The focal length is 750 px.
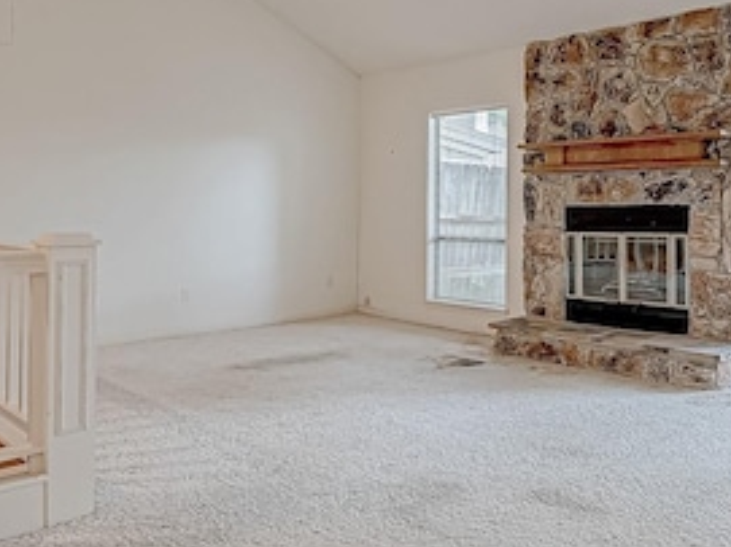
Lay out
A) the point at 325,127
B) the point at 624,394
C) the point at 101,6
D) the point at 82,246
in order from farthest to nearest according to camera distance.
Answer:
the point at 325,127 → the point at 101,6 → the point at 624,394 → the point at 82,246

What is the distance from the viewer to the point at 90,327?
2.75m

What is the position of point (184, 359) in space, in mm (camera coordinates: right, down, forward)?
(-1280, 578, 5375)

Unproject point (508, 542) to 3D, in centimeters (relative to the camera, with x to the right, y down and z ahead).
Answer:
(47, 88, 270)

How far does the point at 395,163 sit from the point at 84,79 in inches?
115

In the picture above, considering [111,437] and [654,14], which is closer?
[111,437]

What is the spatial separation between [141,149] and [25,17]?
131 cm

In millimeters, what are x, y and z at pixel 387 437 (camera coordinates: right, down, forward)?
(95, 765, 3768)

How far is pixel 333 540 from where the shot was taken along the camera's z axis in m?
2.70

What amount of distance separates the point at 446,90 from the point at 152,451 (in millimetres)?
4258

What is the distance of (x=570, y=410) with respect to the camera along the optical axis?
4263 mm

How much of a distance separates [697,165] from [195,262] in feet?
12.8

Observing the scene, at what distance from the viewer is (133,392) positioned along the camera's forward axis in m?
4.53

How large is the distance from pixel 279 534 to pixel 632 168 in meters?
3.82

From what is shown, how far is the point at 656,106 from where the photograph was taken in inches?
206

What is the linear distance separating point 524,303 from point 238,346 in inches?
90.0

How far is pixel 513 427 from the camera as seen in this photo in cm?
396

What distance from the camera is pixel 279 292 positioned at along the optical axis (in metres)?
6.94

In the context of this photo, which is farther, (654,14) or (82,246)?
(654,14)

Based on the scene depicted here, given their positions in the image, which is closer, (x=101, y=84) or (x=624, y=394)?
(x=624, y=394)

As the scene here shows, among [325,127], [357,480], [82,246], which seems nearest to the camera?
[82,246]

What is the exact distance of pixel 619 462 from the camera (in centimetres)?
348

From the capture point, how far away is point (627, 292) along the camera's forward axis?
5584 millimetres
